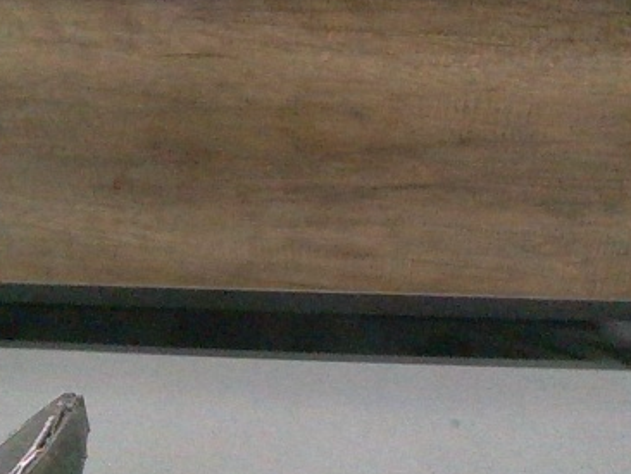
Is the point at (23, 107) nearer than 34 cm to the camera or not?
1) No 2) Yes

1

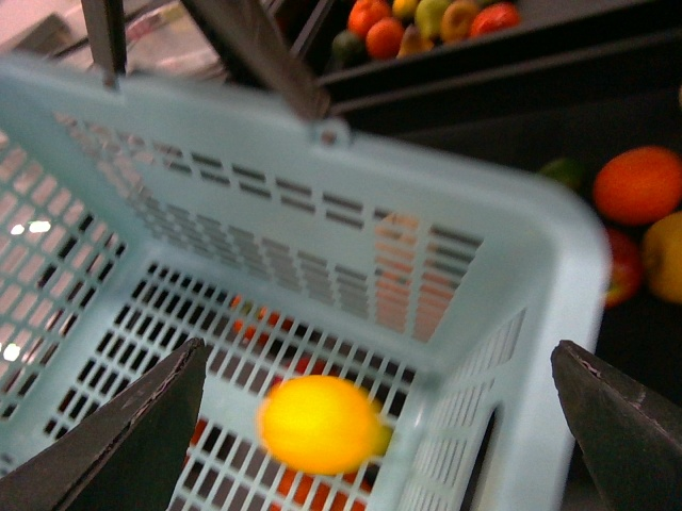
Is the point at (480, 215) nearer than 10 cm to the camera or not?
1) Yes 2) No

2

